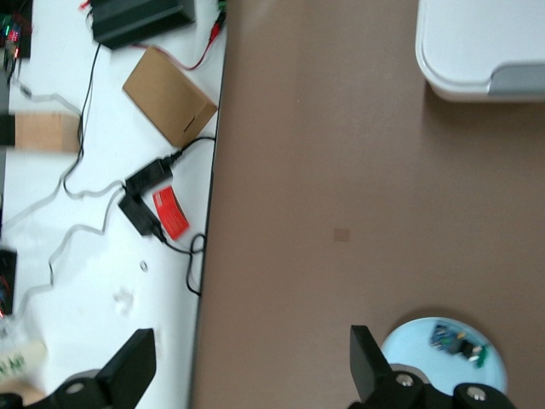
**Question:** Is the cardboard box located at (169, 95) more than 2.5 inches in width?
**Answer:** Yes.

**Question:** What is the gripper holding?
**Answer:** Nothing

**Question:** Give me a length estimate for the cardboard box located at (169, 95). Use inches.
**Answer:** 8.1

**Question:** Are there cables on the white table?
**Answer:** Yes, several cables

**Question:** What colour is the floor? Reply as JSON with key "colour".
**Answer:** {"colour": "brown"}

